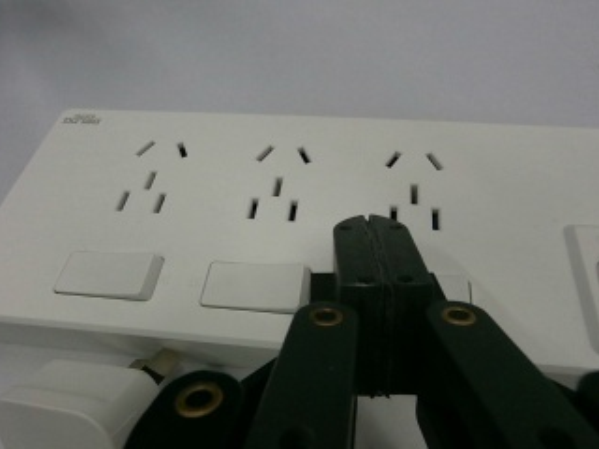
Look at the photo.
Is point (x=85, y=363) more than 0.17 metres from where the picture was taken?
nope
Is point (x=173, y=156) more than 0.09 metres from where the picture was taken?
yep
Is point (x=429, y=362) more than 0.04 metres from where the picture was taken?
yep
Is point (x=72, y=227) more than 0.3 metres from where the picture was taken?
nope
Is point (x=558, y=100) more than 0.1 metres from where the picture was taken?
yep
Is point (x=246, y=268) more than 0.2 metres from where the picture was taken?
nope
